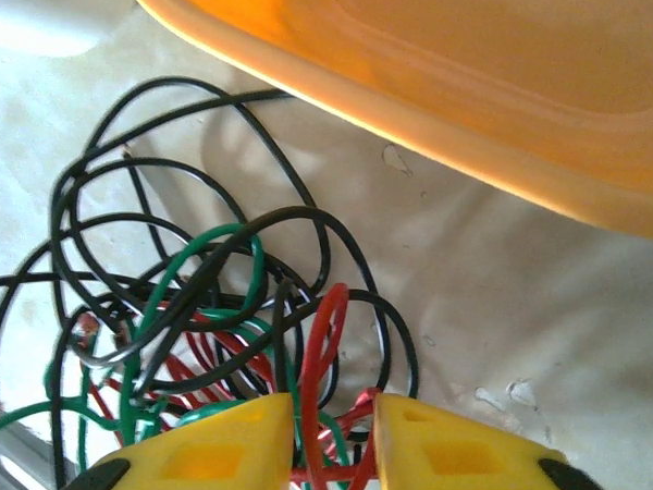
depth reading for pixel (x=490, y=376): 5.1in
closest to lens, pixel (x=359, y=240) or pixel (x=85, y=192): pixel (x=359, y=240)
pixel (x=460, y=383) observed depth: 5.3in
